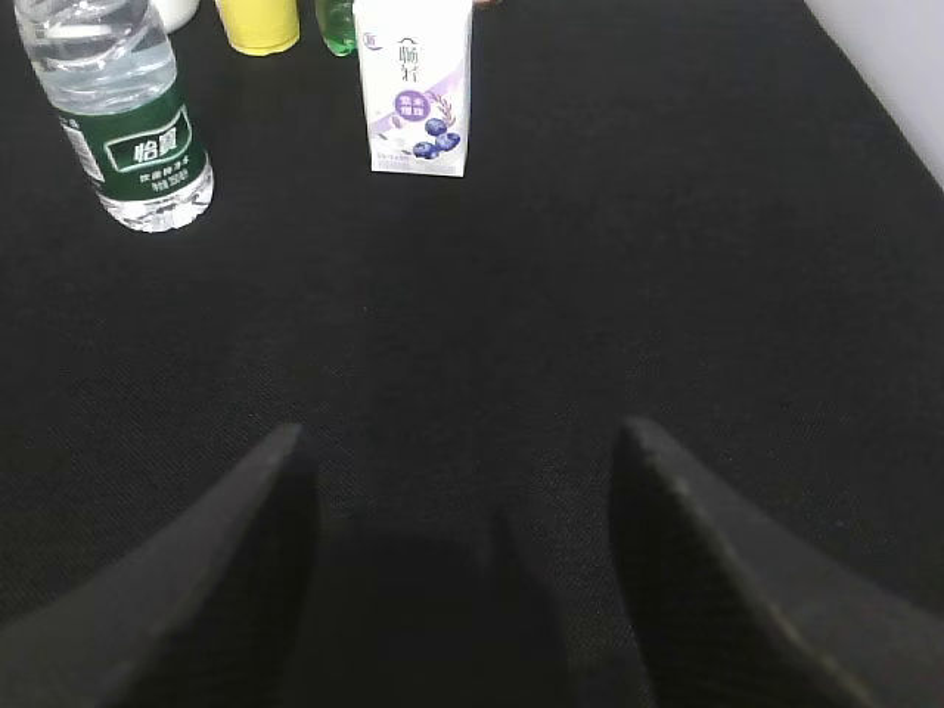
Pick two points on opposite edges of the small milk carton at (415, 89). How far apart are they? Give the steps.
Actual span ≈ 5.3 cm
Edges: (362, 89), (469, 89)
Apparent span = 469 − 362 = 107 px
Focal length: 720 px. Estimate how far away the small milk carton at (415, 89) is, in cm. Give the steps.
Distance = focal length × actual span / apparent span = 720 × 5.3 / 107 = 35.7 cm
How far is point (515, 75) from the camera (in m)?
0.44
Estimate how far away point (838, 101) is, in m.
0.43
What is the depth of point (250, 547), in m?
0.09
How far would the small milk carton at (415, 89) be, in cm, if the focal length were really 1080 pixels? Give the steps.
Distance = focal length × actual span / apparent span = 1080 × 5.3 / 107 = 53.5 cm
